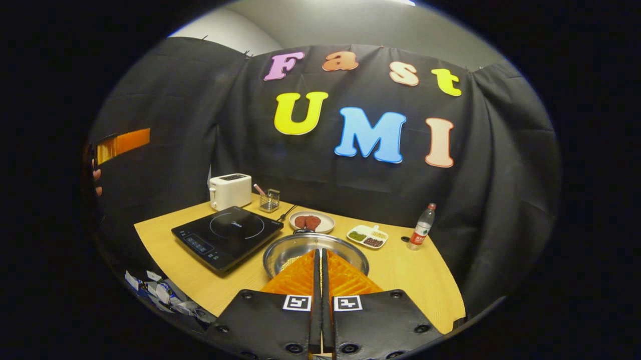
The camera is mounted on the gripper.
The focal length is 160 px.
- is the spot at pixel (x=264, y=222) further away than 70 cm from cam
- No.
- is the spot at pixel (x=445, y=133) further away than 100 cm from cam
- No.
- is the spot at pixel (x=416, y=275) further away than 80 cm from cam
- No.
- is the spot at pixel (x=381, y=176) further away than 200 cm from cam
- No.
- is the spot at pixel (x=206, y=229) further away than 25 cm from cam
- Yes.
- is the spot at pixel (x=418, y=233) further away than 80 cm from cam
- No.
